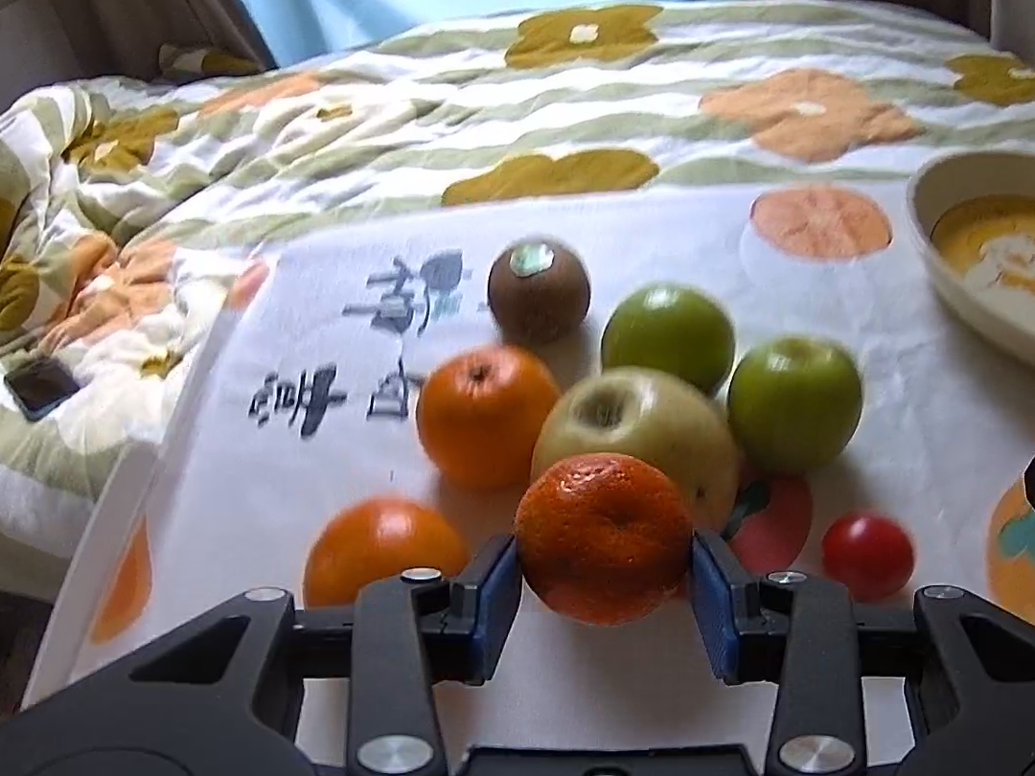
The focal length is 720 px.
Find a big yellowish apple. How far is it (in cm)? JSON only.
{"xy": [632, 428], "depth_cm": 22.0}
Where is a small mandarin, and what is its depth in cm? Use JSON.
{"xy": [604, 538], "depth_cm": 13.6}
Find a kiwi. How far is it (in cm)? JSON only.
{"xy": [540, 291], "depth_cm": 31.9}
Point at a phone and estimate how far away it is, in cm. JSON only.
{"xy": [41, 387], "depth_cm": 65.2}
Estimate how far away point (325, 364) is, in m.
0.345
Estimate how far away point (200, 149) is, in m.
0.967
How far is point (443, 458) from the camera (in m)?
0.267
